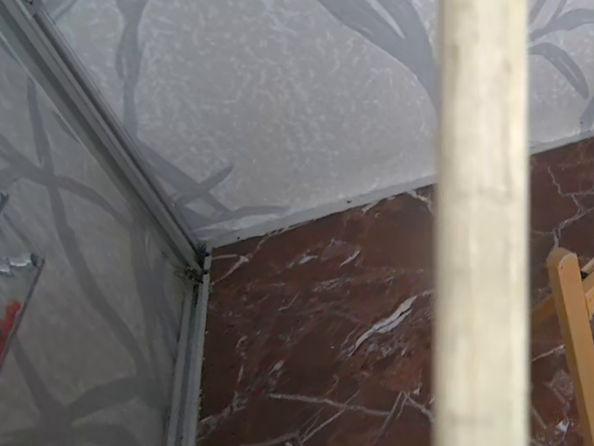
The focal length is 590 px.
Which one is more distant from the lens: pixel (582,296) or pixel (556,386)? pixel (556,386)
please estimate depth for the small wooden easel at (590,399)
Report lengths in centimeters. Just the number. 40.9
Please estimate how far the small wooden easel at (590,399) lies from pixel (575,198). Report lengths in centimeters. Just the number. 36.1
